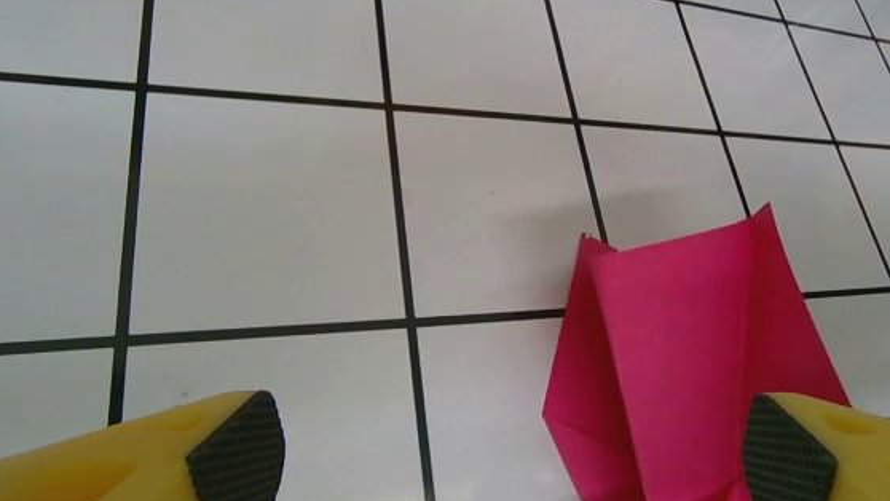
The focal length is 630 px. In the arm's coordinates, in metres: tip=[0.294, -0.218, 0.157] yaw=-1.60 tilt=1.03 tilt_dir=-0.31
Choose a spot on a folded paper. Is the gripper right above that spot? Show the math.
Folded paper: pixel (700, 364)
Spot straight below the gripper: (328, 488)
Error right in the image ≈ 0.125 m
Error up in the image ≈ 0.044 m
Image right, in the arm's axes = (cos(yaw), sin(yaw)) = (cos(-1.60), sin(-1.60)) = (-0.029, -1.000)
Image up, in the arm's axes = (-sin(yaw), cos(yaw)) = (1.000, -0.029)
Move = error right × image right + error up × image up = 0.125 × (-0.029, -1.000) + 0.044 × (1.000, -0.029) = (0.040, -0.126) m
Goal = tip + move = (0.294, -0.218) + (0.040, -0.126) = (0.334, -0.344) m
Distance to move = √(0.040² + (-0.126)²) = 0.132 m
Lined up (within 0.02 m)? 0.132 ≥ 0.02, so no
